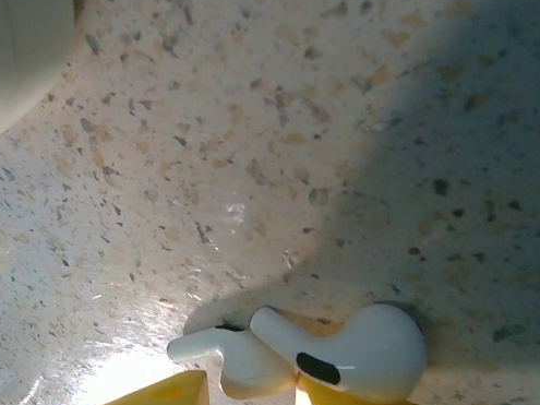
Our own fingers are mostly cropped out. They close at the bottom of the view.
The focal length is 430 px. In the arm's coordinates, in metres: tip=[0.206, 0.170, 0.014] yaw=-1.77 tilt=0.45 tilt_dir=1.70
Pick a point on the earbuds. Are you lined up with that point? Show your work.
Earbuds: pixel (337, 355)
Where the gripper would land: (252, 392)
Error right in the picture ≈ 0.017 m
Error up in the picture ≈ 0.023 m
Picture right, in the arm's axes = (cos(yaw), sin(yaw)) = (cos(-1.77), sin(-1.77)) = (-0.198, -0.980)
Picture up, in the arm's axes = (-sin(yaw), cos(yaw)) = (0.980, -0.198)
Move = error right × picture right + error up × picture up = 0.017 × (-0.198, -0.980) + 0.023 × (0.980, -0.198) = (0.019, -0.021) m
Target = tip + move = (0.206, 0.170) + (0.019, -0.021) = (0.225, 0.149) m
Distance to move = √(0.019² + (-0.021)²) = 0.028 m
Lined up (within 0.02 m)? 0.028 ≥ 0.02, so no
